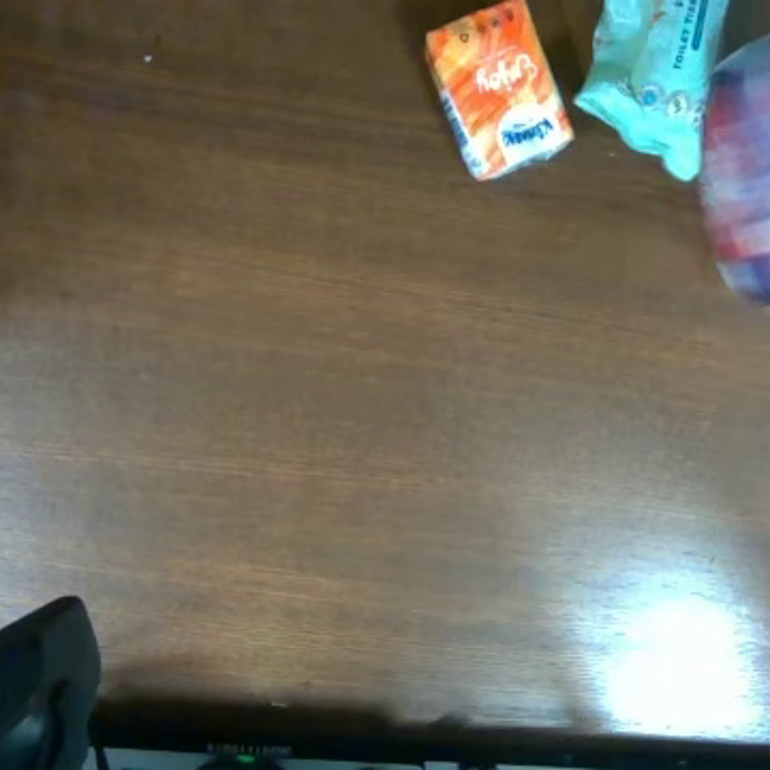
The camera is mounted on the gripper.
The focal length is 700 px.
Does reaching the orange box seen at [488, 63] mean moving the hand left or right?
right

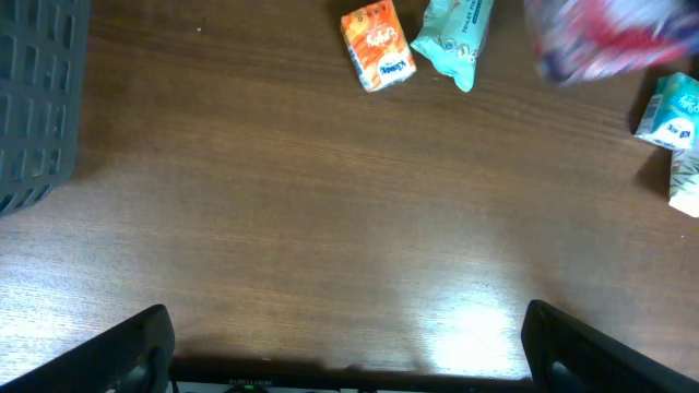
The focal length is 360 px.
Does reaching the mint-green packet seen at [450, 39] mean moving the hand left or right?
right

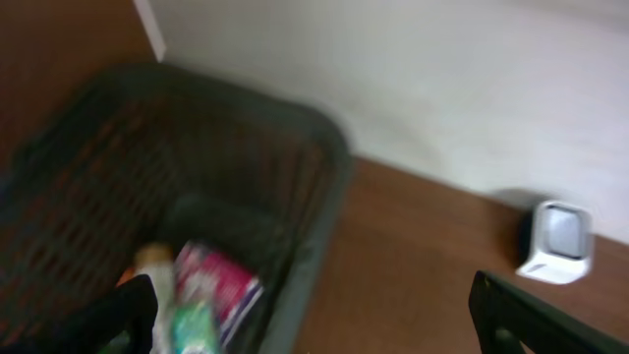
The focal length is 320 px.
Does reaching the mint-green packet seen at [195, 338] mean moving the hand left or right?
left

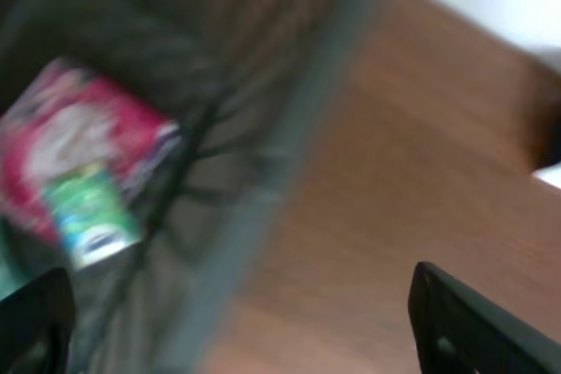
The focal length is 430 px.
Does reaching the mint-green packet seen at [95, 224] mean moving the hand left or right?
left

